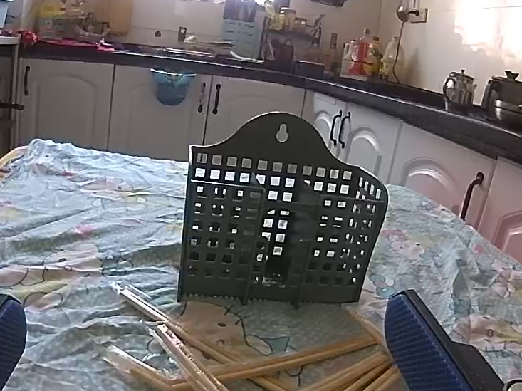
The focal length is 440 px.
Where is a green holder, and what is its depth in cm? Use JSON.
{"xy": [275, 221], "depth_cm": 37.2}
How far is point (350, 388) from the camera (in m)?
0.263
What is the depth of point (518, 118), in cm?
93.3
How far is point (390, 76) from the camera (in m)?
1.932
